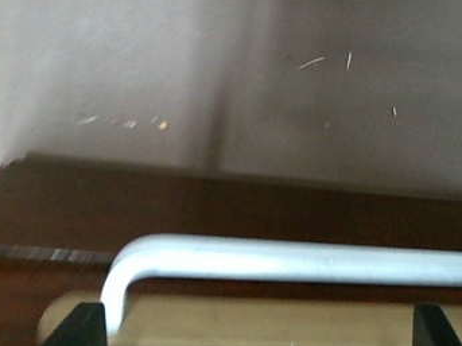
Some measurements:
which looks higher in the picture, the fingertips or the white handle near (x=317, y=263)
the white handle near (x=317, y=263)

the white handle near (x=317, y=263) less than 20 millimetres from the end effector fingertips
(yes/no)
no

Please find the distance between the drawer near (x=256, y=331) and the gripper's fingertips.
0.035 metres

